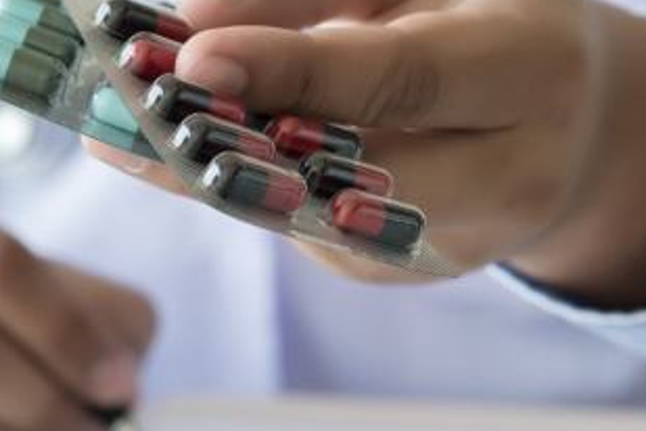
Depth of the red and black capsule at [218, 139] from the viewer?
33.9 cm
Give the depth of the capsule at [11, 65] relative to the camera.
35.3 cm
Estimate depth: the foil backing of blister pack at [193, 172].
33.9 cm
Depth of the spot at pixel [406, 74] from the viewer?
36.8 cm
Find the depth of the spot at pixel [243, 155].
33.8 cm
Range to the spot at pixel [113, 40]?
36.5 cm
Can you estimate how far the red and black capsule at [218, 139] is from the spot at pixel [243, 155]?
0.5 cm
